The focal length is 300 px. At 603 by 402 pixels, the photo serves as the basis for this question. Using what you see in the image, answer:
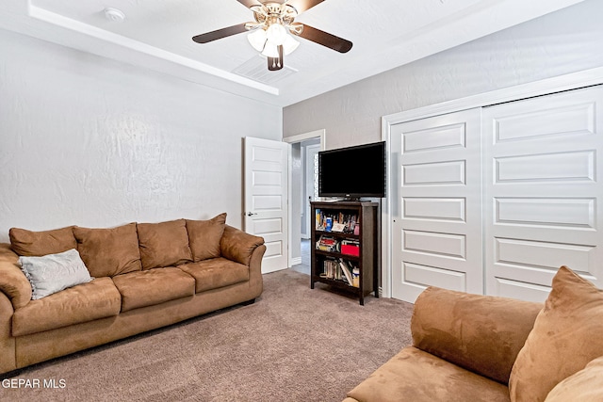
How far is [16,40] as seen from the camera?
9.17 feet

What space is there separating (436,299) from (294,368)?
3.80 ft

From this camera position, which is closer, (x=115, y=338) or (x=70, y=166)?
(x=115, y=338)

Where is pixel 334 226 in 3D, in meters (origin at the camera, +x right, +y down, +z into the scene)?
(0.40, 0.31, 3.66)

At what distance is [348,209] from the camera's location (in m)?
3.59

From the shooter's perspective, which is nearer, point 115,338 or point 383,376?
point 383,376

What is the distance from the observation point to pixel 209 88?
4.09m

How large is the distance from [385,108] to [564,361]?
3082 mm

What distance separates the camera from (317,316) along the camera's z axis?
2.94m

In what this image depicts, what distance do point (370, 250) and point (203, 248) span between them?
1940mm

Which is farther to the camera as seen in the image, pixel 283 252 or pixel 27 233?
pixel 283 252

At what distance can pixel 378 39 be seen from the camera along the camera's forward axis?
297 centimetres

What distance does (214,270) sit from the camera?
2.94 meters

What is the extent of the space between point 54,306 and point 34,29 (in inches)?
98.6

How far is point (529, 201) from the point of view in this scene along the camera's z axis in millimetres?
2539

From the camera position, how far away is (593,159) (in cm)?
226

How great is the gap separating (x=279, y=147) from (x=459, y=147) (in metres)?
2.61

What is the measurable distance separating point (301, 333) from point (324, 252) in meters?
1.27

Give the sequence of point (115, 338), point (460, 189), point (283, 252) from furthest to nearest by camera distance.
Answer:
point (283, 252) → point (460, 189) → point (115, 338)

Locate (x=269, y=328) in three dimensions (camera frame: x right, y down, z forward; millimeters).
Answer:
(-284, 1146, 2678)

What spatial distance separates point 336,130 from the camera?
407cm

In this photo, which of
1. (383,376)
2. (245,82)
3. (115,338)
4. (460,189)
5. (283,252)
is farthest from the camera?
(283,252)

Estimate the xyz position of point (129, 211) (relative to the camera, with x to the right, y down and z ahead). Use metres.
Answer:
(-1.99, 0.12, 3.44)
